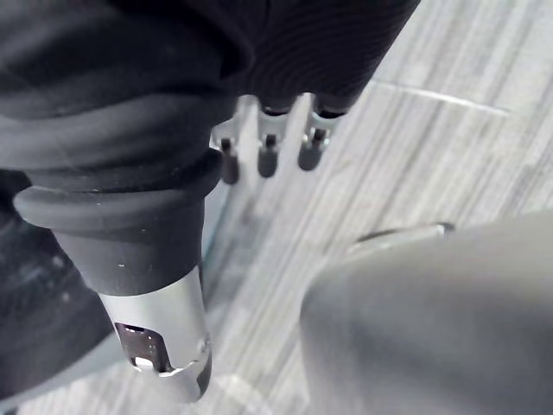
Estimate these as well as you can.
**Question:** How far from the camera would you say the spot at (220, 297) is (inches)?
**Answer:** 30.3

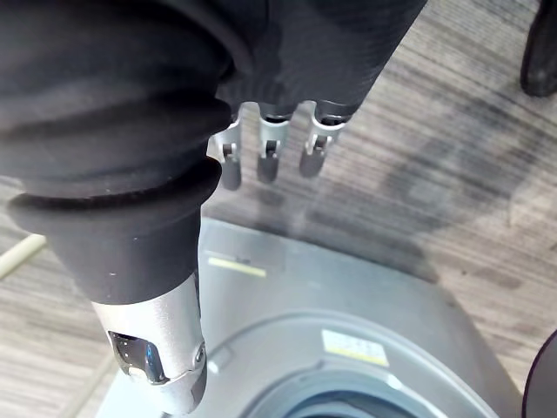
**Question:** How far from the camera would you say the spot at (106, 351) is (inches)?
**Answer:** 31.9

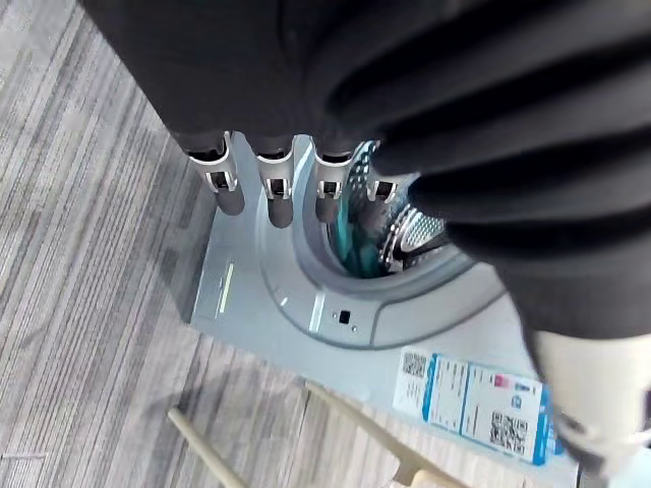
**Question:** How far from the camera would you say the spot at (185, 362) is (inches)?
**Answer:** 25.8

